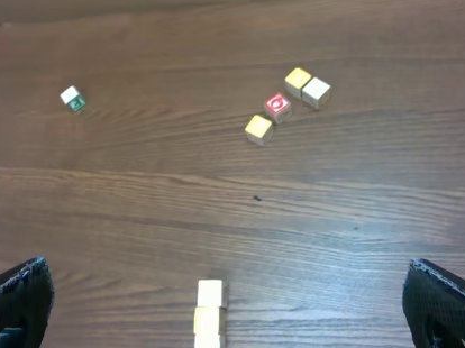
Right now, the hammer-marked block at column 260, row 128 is 44.8 centimetres from the gripper tips.
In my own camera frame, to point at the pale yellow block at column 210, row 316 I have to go down.
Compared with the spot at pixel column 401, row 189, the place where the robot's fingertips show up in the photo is lower.
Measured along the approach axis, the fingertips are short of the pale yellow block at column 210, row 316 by 23.4 centimetres.
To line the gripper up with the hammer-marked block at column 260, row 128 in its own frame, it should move 4.7 centimetres right and 13.0 centimetres down.
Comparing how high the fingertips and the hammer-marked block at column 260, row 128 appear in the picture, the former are lower.
